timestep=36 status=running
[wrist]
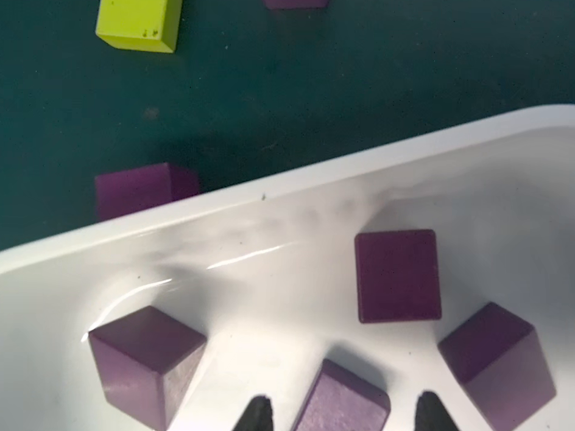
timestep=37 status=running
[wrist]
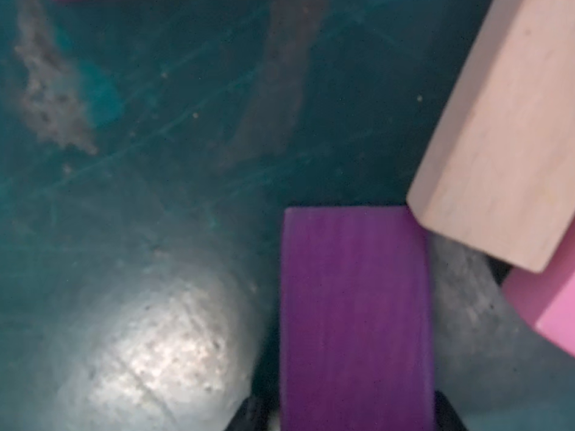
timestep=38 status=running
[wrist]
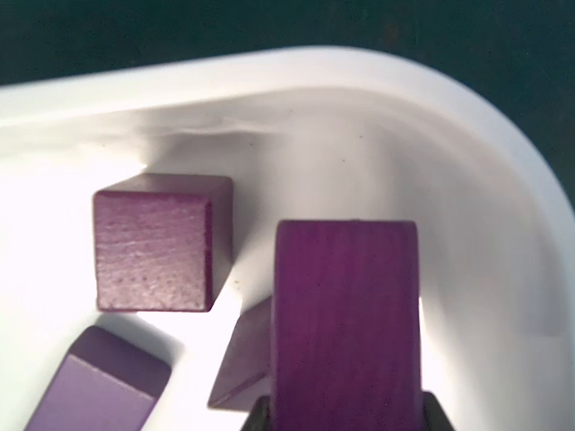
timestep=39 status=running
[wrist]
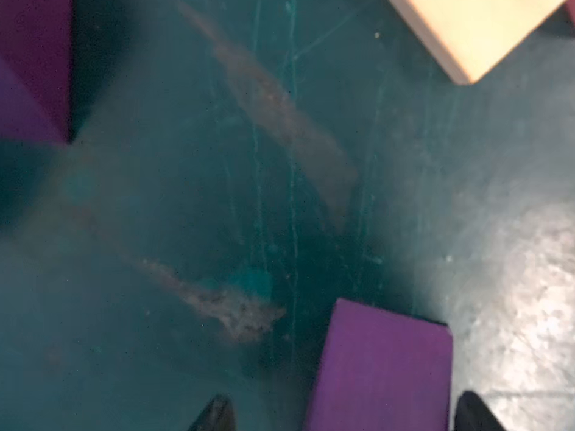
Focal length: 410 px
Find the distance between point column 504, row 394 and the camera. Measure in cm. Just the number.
9.8
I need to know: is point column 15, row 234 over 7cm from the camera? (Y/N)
Y
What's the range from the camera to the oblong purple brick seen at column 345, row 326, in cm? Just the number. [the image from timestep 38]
8.1
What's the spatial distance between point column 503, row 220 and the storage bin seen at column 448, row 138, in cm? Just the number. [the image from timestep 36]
7.7
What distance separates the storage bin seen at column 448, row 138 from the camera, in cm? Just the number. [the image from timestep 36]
10.7
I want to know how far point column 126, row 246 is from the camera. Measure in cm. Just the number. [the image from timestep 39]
10.5
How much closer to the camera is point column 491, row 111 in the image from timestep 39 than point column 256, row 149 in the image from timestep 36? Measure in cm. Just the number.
10.3
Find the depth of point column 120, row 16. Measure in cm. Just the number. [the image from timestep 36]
18.8
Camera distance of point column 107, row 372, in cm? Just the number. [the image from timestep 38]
12.9
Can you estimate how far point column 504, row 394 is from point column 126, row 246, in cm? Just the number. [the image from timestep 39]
9.9
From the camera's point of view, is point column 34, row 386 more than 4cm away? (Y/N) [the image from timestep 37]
Y
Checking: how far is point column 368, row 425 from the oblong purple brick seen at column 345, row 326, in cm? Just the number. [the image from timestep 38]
1.8
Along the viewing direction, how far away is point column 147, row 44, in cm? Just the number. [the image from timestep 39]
9.3
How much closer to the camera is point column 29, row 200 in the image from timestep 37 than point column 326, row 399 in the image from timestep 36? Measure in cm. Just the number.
7.1
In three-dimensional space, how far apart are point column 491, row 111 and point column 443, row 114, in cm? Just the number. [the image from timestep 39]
1.0
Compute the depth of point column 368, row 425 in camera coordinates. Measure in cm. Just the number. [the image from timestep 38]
7.9
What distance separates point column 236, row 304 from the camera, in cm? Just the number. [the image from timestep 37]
9.2
